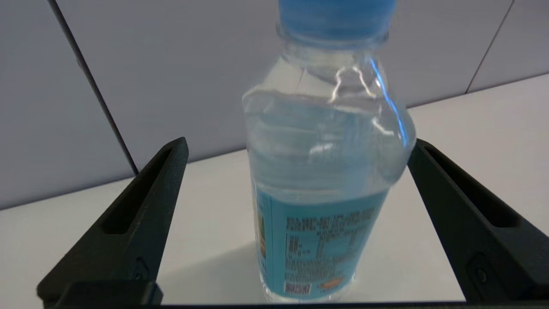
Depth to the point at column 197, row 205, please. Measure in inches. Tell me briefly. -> The range from the camera to the point at column 197, row 205 is 9.1 inches.
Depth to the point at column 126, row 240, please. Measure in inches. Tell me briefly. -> The range from the camera to the point at column 126, row 240 is 2.7 inches.
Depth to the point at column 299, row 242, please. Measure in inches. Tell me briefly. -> The range from the camera to the point at column 299, row 242 is 4.5 inches.
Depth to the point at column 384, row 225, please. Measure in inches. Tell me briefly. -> The range from the camera to the point at column 384, row 225 is 8.6 inches.
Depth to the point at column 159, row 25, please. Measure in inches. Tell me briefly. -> The range from the camera to the point at column 159, row 25 is 7.3 inches.
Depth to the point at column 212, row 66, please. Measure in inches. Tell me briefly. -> The range from the camera to the point at column 212, row 66 is 8.5 inches.
